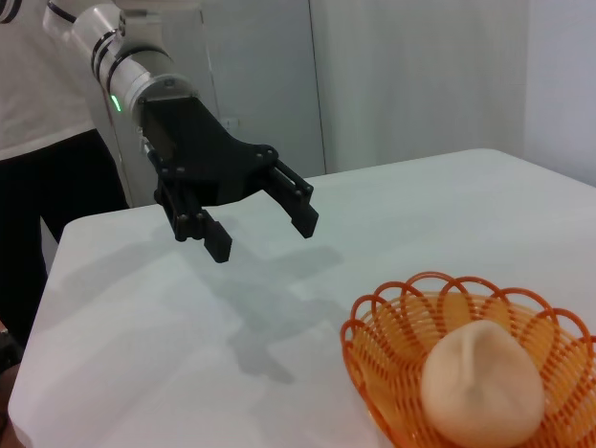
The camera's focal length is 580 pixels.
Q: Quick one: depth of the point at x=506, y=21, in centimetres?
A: Roughly 96.7 cm from the viewpoint.
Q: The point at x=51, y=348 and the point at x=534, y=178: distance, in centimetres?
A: Roughly 56.2 cm.
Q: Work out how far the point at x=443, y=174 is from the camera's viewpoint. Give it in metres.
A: Roughly 0.753 m from the viewpoint.
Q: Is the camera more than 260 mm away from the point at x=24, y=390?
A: yes
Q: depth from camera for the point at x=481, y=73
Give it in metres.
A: Close to 1.059 m.
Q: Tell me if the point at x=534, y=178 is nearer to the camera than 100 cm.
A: yes
